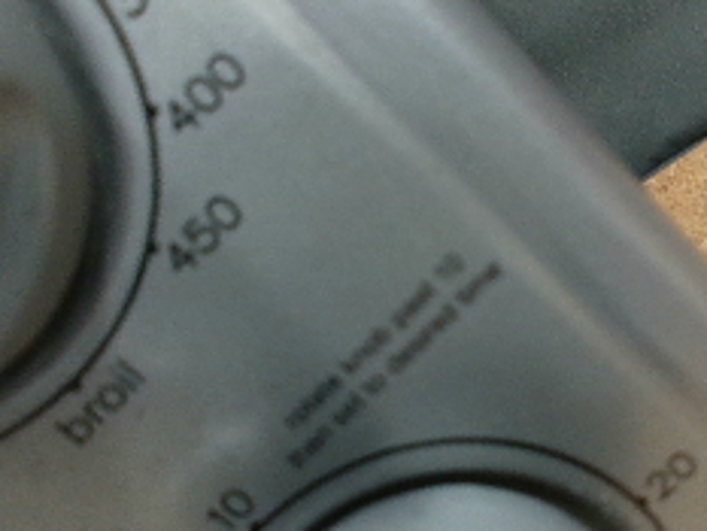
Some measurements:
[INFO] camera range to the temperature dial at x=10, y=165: 5.7 centimeters
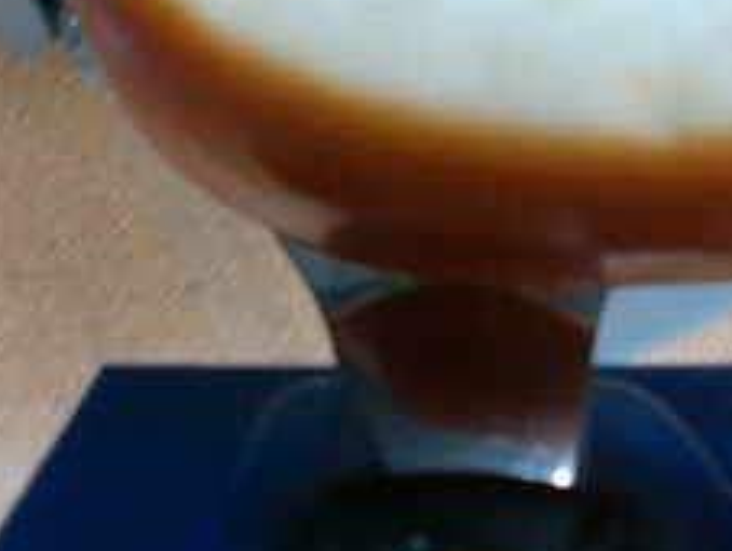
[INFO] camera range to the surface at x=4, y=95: 38.4 centimeters
